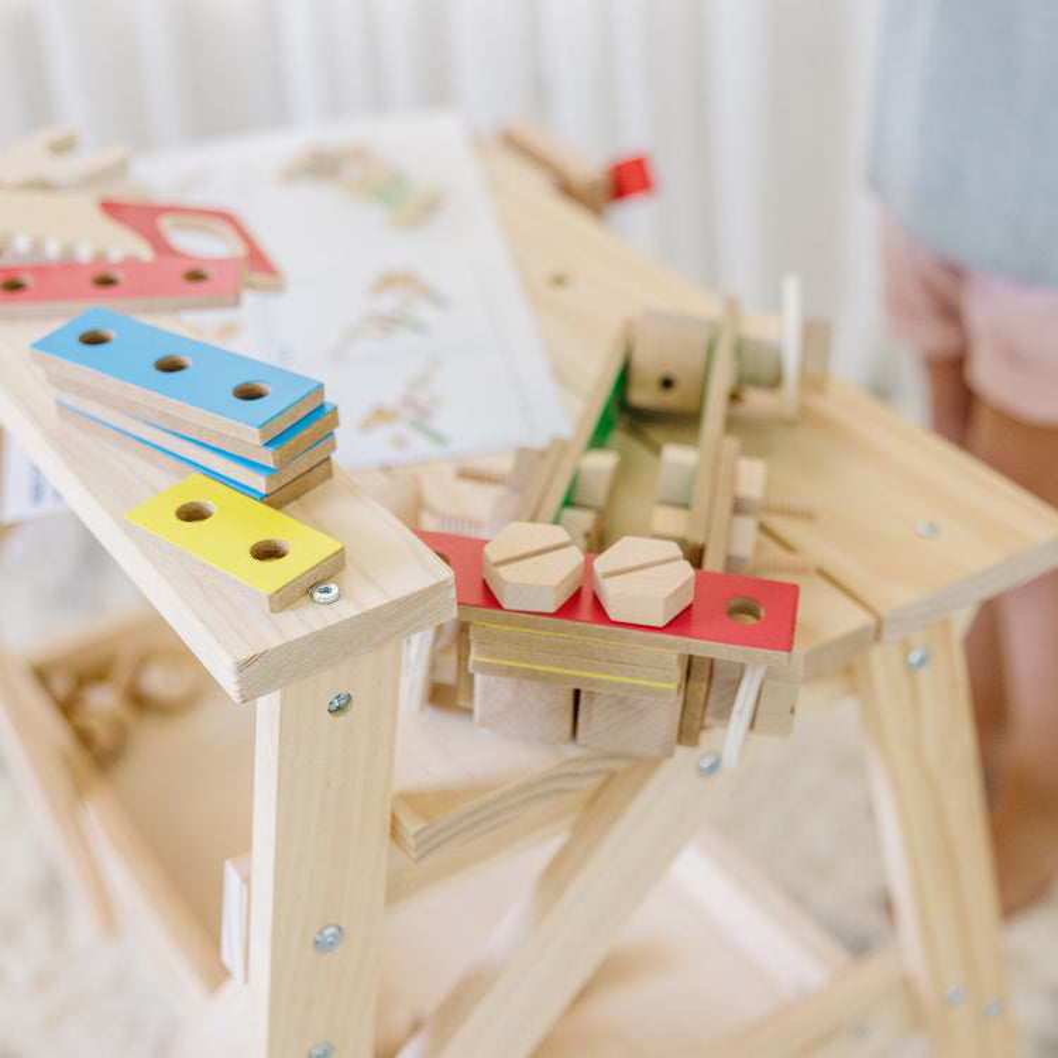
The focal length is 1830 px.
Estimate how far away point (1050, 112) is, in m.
1.03
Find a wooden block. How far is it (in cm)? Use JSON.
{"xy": [687, 632], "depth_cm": 69.7}
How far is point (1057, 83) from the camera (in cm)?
102.3
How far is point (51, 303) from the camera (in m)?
0.78
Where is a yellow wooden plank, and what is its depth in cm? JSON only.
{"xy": [239, 536], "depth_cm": 66.1}
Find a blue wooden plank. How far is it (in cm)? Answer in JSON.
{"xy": [182, 373], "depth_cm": 70.4}
